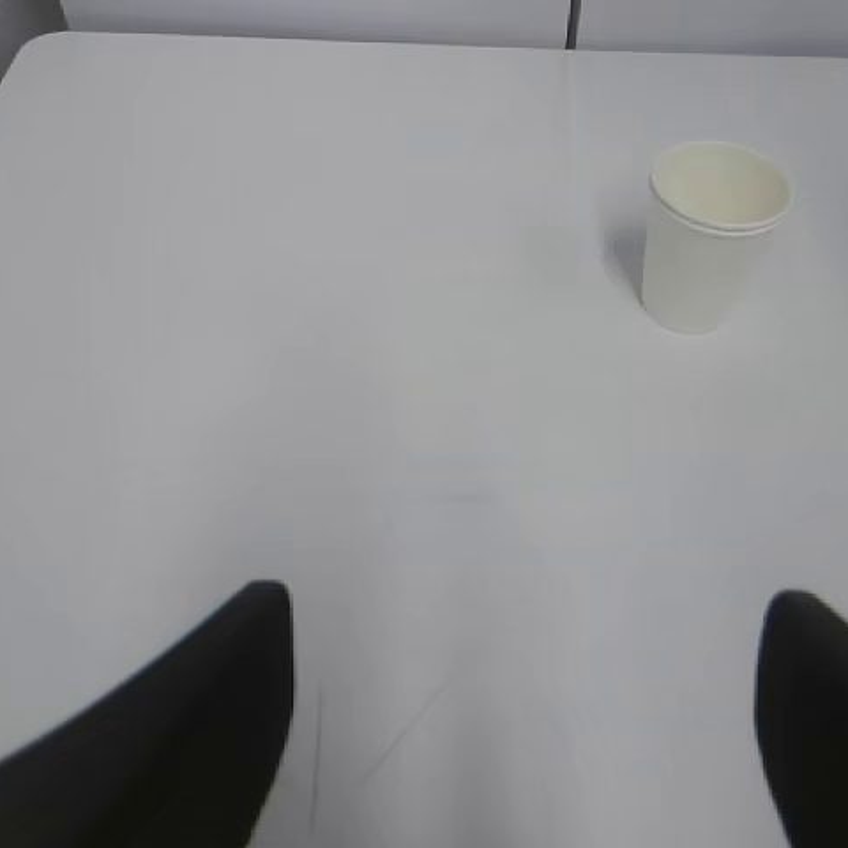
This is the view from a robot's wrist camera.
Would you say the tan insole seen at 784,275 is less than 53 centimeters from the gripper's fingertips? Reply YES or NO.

This photo doesn't show any tan insole.

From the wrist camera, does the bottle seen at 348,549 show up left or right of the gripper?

This image doesn't seem to have a bottle in it.

